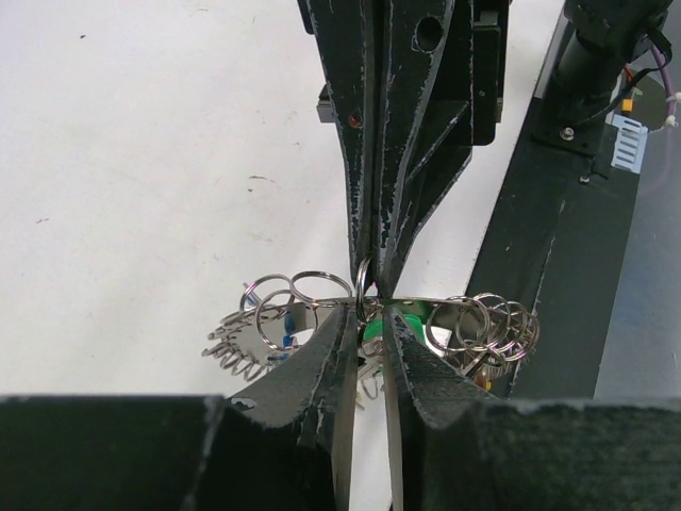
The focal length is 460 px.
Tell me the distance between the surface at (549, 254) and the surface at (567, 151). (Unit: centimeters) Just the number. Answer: 12.6
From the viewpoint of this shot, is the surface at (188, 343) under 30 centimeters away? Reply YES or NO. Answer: NO.
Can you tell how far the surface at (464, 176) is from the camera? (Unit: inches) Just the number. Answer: 18.3
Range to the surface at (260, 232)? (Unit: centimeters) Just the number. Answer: 45.0
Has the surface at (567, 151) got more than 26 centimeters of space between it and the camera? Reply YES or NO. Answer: YES.
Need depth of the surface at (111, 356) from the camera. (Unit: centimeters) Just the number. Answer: 40.9
